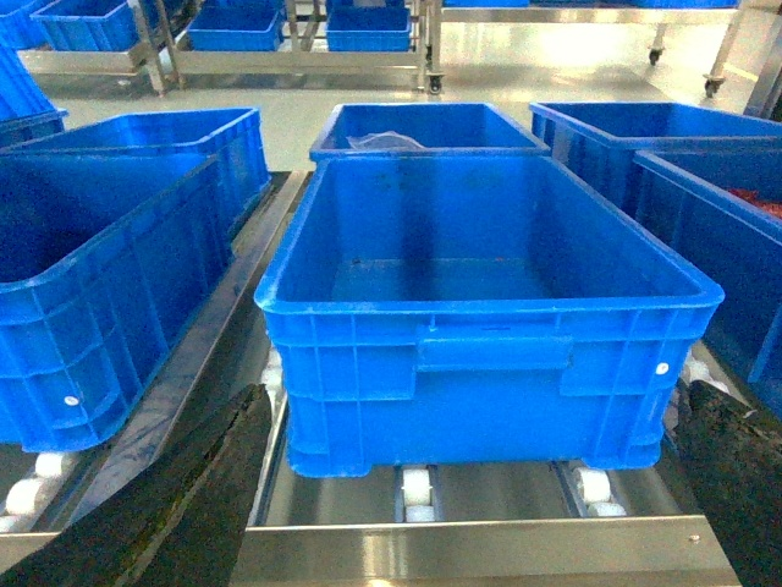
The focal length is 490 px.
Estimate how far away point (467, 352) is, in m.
0.325
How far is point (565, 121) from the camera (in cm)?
90.8
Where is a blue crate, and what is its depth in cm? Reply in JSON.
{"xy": [397, 259], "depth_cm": 76.4}
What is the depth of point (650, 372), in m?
0.355
